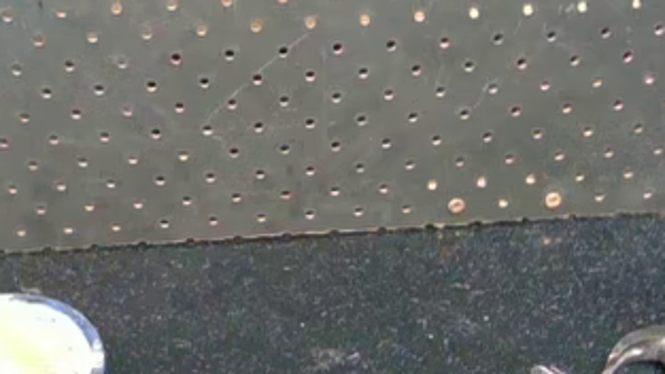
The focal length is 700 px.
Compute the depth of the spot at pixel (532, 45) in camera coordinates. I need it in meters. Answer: 0.351 meters
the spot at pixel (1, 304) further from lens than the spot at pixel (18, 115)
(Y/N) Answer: N
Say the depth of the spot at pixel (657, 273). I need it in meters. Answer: 0.366 meters
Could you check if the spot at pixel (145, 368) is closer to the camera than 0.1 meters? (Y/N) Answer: N
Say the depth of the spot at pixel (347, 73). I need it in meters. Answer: 0.341 meters
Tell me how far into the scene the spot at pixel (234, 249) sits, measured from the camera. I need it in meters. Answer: 0.365 meters
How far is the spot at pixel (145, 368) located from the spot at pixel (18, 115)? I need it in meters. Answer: 0.139 meters
